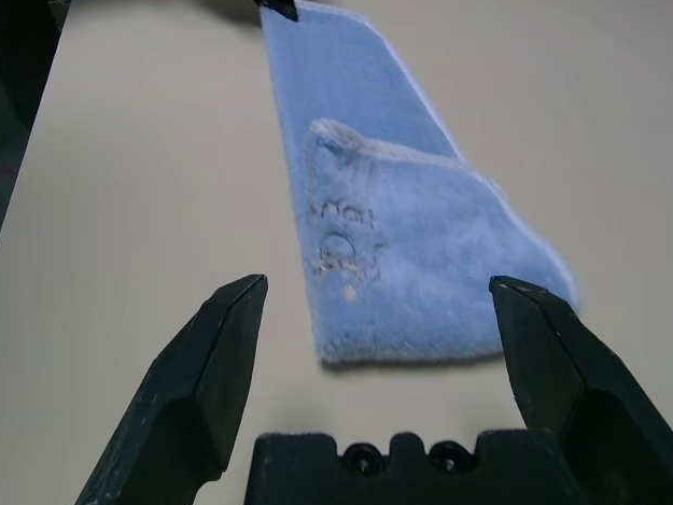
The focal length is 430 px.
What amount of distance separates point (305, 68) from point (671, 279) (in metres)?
0.28

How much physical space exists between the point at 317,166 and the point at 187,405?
0.19 meters

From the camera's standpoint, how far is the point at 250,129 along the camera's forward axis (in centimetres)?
27.2

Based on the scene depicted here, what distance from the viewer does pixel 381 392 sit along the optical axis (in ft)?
0.57

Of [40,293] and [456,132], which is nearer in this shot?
[40,293]

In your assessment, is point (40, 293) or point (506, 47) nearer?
point (40, 293)

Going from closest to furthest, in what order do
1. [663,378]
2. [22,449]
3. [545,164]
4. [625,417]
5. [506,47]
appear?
[625,417] < [22,449] < [663,378] < [545,164] < [506,47]

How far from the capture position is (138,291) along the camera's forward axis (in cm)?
18.3

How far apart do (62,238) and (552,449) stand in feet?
0.69

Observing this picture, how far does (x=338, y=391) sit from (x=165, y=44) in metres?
0.30

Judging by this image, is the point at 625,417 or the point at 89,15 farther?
the point at 89,15

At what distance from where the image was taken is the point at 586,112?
14.79 inches

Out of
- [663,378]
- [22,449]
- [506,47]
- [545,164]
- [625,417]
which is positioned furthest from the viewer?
[506,47]

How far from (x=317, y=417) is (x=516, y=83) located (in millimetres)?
358

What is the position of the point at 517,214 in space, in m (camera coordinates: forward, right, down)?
(0.262, 0.112, -0.023)

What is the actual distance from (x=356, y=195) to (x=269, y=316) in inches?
3.48

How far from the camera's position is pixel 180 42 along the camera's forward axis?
13.07 inches

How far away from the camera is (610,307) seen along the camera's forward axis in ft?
0.74

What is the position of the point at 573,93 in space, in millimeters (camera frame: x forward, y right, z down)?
(397, 223, -150)

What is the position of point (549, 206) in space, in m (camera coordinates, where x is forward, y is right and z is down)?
(0.274, 0.138, -0.030)

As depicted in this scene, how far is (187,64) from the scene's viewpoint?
1.023 feet

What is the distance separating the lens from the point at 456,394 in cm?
17.8

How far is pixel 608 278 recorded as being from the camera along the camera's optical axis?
0.24m
